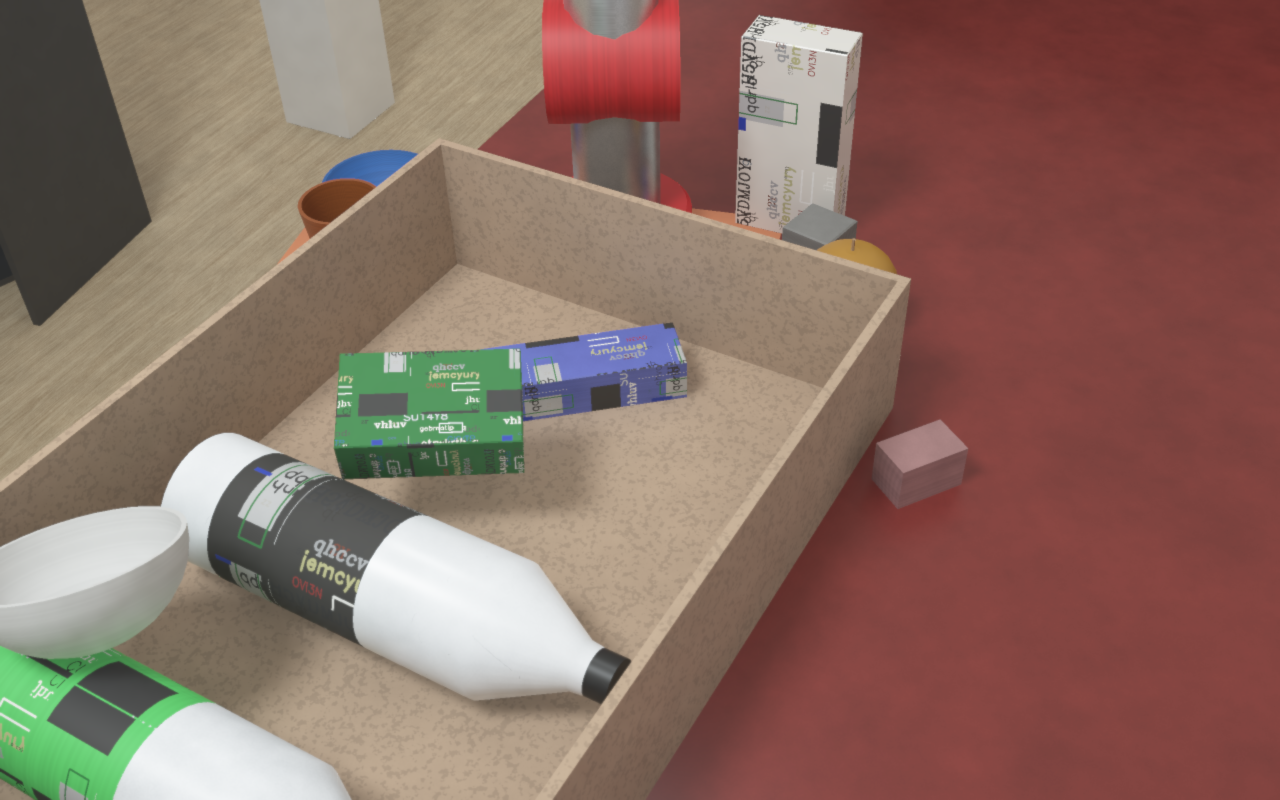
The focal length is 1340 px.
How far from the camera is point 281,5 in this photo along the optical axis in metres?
2.575

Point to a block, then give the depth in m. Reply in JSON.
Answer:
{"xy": [919, 463], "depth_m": 0.911}

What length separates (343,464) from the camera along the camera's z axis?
850 mm

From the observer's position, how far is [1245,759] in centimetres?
77.5

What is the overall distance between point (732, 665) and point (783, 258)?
0.982 feet

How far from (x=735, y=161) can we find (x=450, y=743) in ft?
2.201

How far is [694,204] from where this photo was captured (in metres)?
1.214

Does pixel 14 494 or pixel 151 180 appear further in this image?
pixel 151 180

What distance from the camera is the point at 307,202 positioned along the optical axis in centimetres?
109.9

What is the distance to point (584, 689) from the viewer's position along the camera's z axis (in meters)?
0.761

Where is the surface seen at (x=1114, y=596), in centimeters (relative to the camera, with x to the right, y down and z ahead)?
(30.6, 12.7, 86.7)

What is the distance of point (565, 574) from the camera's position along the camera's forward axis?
34.87 inches

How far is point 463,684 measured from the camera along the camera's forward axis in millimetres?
768

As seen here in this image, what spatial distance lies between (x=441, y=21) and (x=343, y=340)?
2.239 m

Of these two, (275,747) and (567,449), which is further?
(567,449)

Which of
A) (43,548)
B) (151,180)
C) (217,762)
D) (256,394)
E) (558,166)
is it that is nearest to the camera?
(217,762)

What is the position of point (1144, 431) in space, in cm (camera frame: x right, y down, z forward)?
(36.8, 2.3, 98.1)

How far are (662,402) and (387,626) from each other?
311 millimetres
